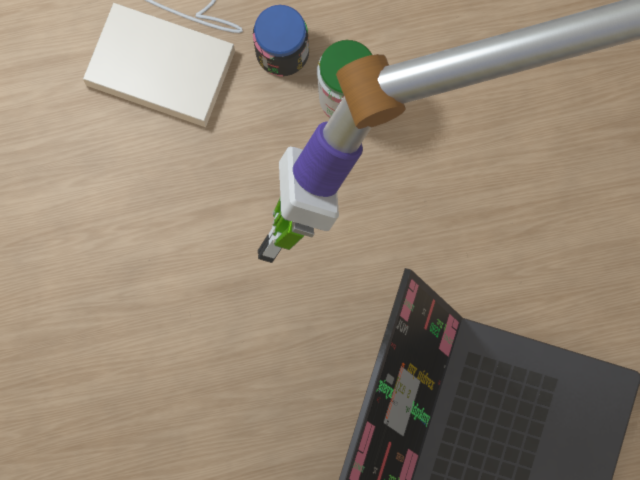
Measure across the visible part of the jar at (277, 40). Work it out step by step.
Physical size ≈ 6.7 cm
Edges: (253, 40), (308, 40)
Size in pixels = 308 − 253 = 55 px
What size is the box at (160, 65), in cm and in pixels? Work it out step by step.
Physical size ≈ 16.2 cm
Edges: (97, 43), (221, 86)
Size in pixels = √((221 − 97)² + (86 − 43)²) = 131 px
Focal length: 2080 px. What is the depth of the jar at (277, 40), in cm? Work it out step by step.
Depth = focal length × physical size ÷ size in pixels = 2080 × 6.7 ÷ 55 = 253.4 cm
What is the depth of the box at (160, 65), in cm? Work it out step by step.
Depth = focal length × physical size ÷ size in pixels = 2080 × 16.2 ÷ 131 = 257.2 cm
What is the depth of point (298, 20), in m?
2.487
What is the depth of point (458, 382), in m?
2.478
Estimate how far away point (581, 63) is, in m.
2.568
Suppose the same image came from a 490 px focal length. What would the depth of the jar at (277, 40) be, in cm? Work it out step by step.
Depth = focal length × physical size ÷ size in pixels = 490 × 6.7 ÷ 55 = 59.7 cm
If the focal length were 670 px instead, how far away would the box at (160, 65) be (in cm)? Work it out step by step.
Depth = focal length × physical size ÷ size in pixels = 670 × 16.2 ÷ 131 = 82.9 cm
